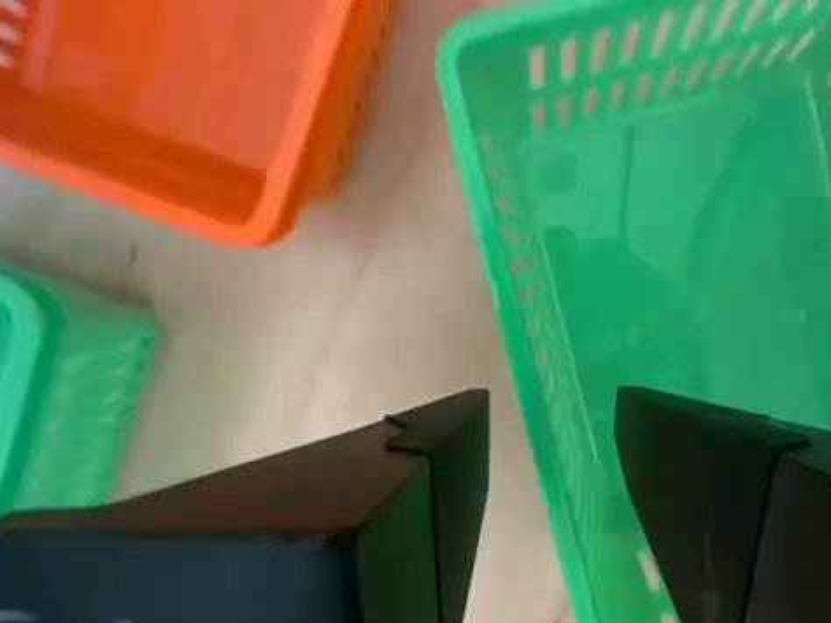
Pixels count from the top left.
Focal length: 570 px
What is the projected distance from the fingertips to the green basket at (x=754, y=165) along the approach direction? 8.2 cm
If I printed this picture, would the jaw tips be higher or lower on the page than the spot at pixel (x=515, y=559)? higher
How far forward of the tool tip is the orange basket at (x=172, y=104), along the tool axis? 8.6 cm
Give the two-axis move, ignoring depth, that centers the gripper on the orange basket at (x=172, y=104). 10.9 cm left, then 5.9 cm up
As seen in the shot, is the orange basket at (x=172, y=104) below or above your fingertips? above
